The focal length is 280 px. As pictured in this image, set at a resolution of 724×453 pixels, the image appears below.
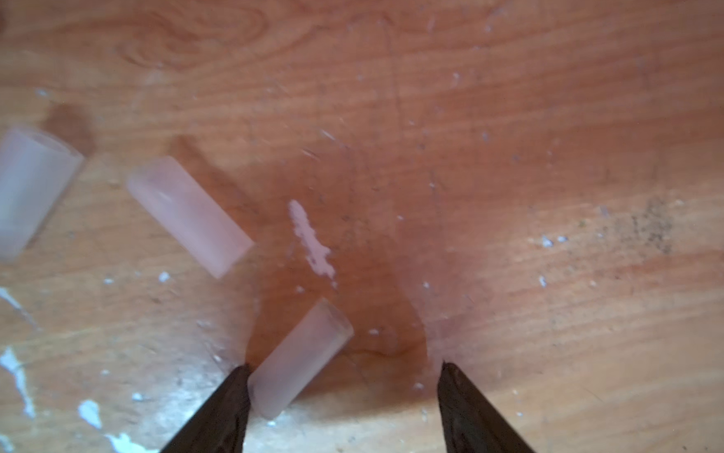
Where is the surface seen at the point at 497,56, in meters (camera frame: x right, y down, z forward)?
(0.049, -0.058, 0.102)

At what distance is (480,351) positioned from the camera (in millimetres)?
112

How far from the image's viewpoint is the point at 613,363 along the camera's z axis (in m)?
0.123

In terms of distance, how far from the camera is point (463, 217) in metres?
0.106

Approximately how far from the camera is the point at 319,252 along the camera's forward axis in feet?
0.320

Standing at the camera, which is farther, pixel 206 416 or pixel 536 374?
pixel 536 374

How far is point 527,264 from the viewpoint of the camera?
0.112 meters

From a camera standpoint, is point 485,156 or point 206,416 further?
point 485,156

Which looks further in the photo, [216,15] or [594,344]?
[594,344]

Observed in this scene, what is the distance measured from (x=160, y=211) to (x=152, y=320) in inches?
1.50

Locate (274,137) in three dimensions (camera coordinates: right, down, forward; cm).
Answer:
(-3.0, -2.8, 9.1)

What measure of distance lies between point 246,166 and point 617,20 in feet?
0.484

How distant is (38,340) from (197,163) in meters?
0.074

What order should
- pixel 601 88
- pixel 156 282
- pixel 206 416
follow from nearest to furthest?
1. pixel 206 416
2. pixel 156 282
3. pixel 601 88

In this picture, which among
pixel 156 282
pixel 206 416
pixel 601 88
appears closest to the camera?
pixel 206 416

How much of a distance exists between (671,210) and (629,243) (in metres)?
0.023

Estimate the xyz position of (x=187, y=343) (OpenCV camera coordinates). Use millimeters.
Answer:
(-60, 38, 93)

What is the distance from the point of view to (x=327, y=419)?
0.340 feet

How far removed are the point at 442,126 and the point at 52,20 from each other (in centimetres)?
12.8

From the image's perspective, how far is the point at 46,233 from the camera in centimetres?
8.2

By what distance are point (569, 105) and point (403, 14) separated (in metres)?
0.071

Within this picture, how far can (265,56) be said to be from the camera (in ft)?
0.291

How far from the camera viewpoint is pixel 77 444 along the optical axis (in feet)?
0.293
